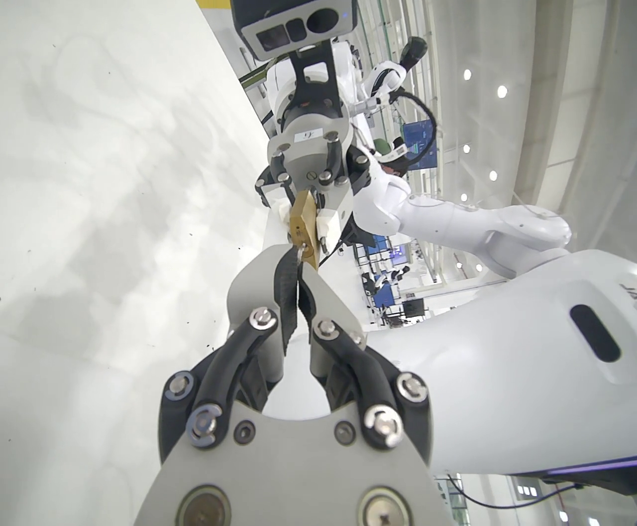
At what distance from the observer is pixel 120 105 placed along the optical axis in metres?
0.220

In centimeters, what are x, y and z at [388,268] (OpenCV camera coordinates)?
(205.1, 6.7, 561.0)

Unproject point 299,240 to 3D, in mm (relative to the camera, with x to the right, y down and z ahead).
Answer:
(-1, -15, 138)

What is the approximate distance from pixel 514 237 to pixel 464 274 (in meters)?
5.661

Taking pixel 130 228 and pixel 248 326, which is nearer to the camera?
pixel 248 326

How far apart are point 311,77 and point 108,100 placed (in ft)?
0.628

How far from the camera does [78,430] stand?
0.134 meters

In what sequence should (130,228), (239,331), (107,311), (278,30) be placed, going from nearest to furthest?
(239,331) < (278,30) < (107,311) < (130,228)

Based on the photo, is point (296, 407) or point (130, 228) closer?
point (130, 228)

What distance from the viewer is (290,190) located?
15.8 centimetres

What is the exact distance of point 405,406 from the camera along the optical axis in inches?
2.60

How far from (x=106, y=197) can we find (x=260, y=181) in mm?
131

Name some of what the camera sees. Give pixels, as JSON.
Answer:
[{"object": "key", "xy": [301, 253]}]

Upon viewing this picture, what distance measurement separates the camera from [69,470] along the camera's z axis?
12.2 cm

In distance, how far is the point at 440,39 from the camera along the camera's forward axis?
3.769 metres

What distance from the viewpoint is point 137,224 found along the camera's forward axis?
0.213 meters

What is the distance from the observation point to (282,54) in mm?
144

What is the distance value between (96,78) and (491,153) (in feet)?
20.143
